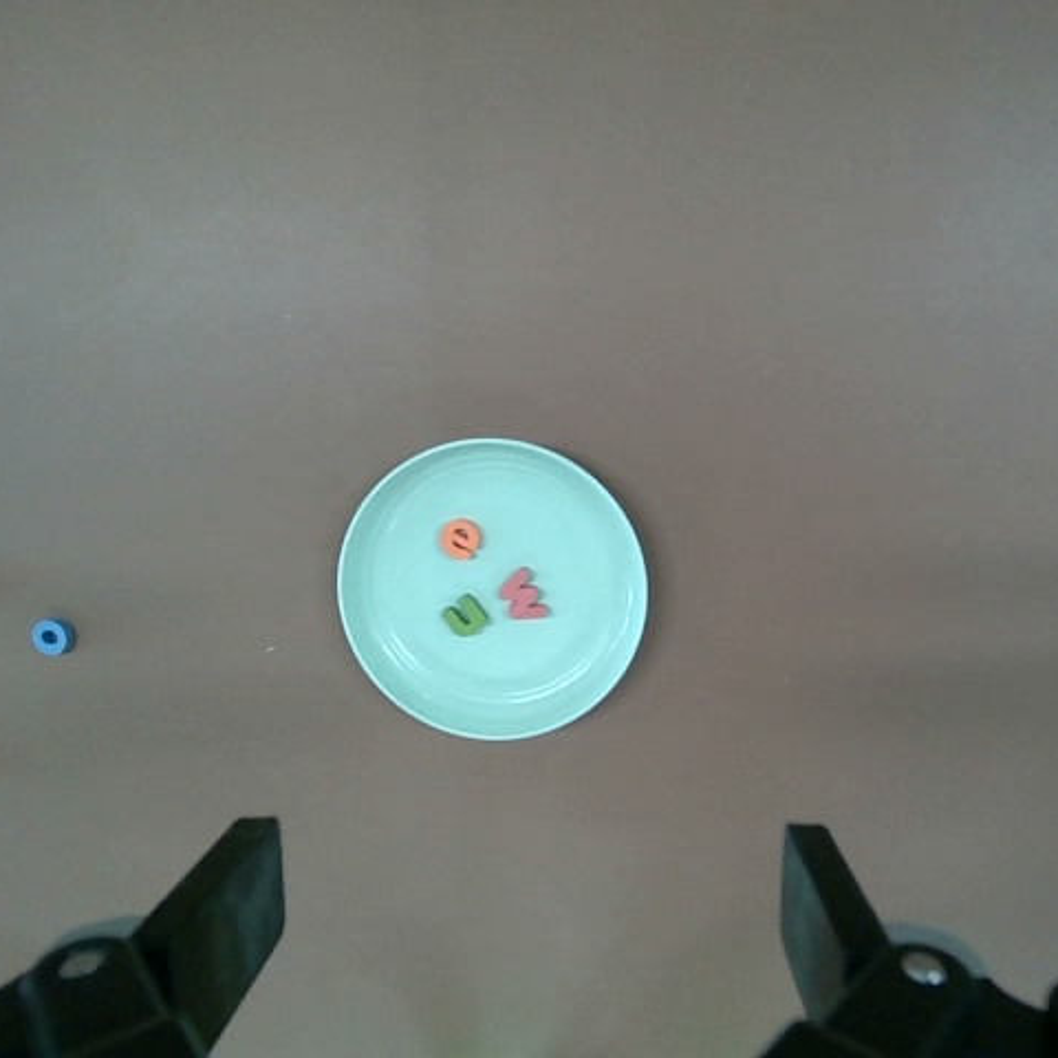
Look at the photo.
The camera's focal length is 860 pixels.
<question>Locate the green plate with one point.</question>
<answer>(x=393, y=640)</answer>
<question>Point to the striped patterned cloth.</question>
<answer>Striped patterned cloth not found</answer>
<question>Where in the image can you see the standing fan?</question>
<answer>Not in frame</answer>
